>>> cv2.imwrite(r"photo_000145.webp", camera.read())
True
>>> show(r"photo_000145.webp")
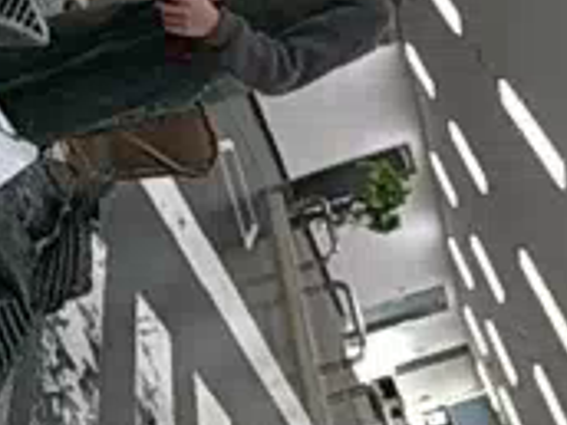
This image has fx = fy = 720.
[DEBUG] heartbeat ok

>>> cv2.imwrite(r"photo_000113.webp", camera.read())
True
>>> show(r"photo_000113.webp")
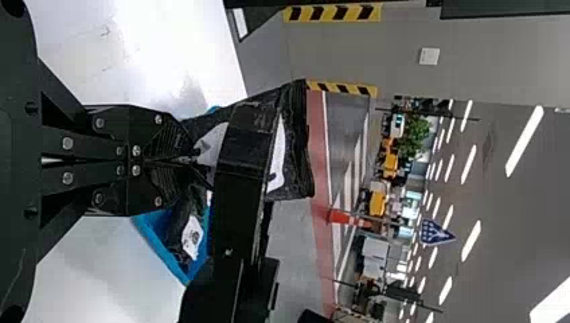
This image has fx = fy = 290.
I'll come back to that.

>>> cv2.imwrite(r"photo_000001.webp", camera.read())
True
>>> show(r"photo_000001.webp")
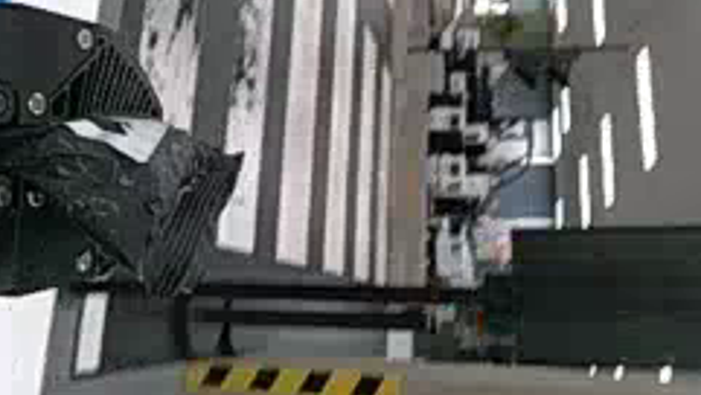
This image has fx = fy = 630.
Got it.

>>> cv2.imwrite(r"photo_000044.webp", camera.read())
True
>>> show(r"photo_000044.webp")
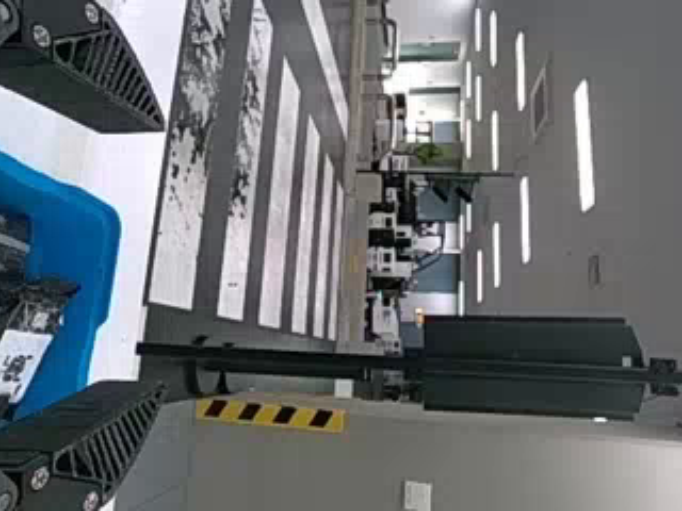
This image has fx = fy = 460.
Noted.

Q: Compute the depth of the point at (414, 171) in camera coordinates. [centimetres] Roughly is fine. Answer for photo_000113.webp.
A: 770
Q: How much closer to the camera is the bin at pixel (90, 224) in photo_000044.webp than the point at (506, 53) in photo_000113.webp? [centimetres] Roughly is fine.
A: 149
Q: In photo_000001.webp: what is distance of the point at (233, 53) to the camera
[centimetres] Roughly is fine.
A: 277
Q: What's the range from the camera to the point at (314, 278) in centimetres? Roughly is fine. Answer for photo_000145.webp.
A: 965
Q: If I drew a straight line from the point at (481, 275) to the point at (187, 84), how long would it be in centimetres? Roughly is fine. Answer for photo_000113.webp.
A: 608
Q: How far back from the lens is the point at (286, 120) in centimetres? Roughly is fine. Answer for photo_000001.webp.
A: 347
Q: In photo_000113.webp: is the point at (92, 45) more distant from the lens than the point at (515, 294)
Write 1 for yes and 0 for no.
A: 0
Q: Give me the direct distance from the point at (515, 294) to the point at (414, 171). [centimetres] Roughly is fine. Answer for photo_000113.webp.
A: 380
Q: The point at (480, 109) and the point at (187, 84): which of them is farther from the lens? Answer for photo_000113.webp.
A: point at (480, 109)
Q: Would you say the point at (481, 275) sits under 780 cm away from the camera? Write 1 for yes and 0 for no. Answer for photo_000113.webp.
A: 1
